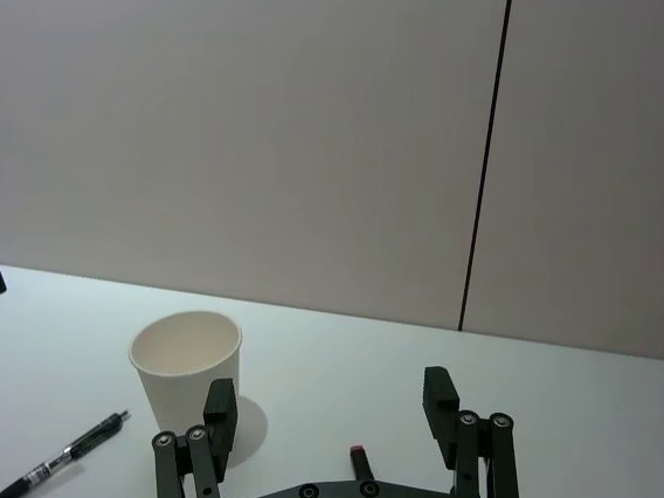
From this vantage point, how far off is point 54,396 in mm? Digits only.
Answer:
462
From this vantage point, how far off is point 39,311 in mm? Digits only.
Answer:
594
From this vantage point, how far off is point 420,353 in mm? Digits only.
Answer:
534
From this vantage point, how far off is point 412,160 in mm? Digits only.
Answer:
496
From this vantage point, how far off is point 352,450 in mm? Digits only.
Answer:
401
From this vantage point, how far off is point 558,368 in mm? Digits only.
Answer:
515
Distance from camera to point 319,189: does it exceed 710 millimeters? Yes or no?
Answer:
No.
